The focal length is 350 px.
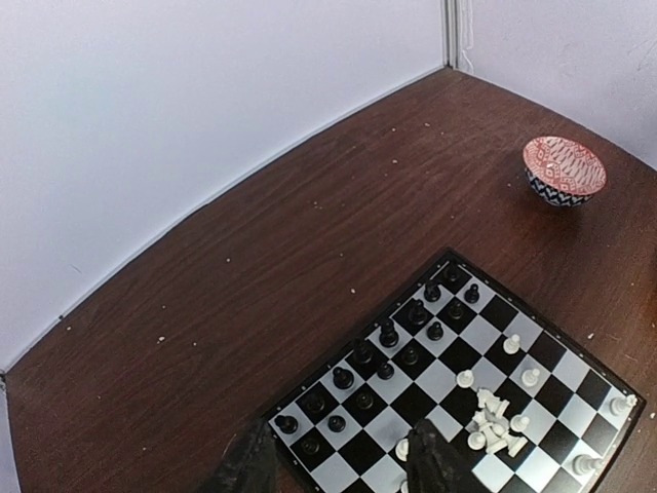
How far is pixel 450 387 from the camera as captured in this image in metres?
0.289

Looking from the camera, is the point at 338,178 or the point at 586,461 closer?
the point at 586,461

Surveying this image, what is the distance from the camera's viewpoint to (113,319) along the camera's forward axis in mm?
432

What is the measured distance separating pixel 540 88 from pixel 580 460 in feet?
2.215

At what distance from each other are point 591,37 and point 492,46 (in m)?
0.239

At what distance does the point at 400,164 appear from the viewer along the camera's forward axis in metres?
0.498

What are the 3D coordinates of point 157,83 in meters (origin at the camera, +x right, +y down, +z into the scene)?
(-0.249, -0.239, 0.393)

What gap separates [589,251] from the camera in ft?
1.157

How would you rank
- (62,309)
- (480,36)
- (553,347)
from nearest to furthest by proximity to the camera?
1. (553,347)
2. (62,309)
3. (480,36)

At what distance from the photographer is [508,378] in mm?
281

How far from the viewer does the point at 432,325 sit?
310mm

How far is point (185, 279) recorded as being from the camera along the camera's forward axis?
447mm

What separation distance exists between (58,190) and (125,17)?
25.5 cm

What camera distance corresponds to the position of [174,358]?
1.238 ft

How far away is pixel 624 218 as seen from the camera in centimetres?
36.7

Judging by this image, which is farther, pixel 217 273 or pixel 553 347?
pixel 217 273

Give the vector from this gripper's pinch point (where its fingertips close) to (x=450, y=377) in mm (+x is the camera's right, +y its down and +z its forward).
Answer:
(102, 58, 201)

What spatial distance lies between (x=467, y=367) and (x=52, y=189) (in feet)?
1.861

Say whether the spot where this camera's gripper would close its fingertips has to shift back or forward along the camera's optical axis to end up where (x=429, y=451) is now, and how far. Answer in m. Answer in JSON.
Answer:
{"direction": "back", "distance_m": 0.020}

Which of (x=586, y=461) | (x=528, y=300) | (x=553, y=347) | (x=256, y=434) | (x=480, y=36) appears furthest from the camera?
(x=480, y=36)

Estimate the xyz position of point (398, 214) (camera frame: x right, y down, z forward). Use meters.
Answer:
(0.079, -0.055, 0.443)

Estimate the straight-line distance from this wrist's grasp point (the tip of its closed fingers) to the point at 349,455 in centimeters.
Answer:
21.6

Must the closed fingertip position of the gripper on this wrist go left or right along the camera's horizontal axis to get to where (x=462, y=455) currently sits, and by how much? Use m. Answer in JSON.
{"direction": "right", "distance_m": 0.106}

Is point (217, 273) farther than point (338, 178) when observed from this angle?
No

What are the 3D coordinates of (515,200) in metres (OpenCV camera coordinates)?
(0.239, -0.075, 0.420)

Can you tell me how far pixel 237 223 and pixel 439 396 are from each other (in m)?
0.360

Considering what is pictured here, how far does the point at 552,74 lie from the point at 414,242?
0.498 m
